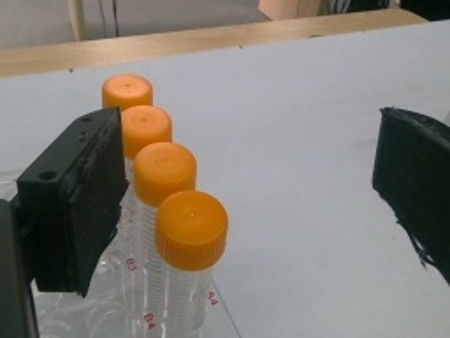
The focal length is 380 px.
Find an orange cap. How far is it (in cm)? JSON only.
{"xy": [190, 213], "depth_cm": 10.8}
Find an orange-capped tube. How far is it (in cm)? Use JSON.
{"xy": [127, 87], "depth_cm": 15.6}
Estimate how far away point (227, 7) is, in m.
2.368
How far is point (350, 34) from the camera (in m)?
0.529
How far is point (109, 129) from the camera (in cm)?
8.9
